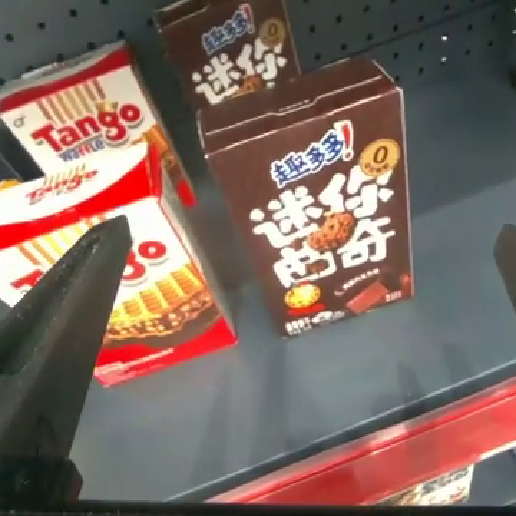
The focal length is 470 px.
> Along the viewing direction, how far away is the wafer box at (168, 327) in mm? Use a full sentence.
The distance from the camera to the wafer box at (168, 327) is 287 millimetres.
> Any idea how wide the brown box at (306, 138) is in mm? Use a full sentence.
In reality, the brown box at (306, 138) is 88 millimetres wide.
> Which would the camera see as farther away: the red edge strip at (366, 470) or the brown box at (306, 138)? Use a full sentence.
In terms of distance to the camera, between the red edge strip at (366, 470) and the brown box at (306, 138) the larger belongs to the red edge strip.
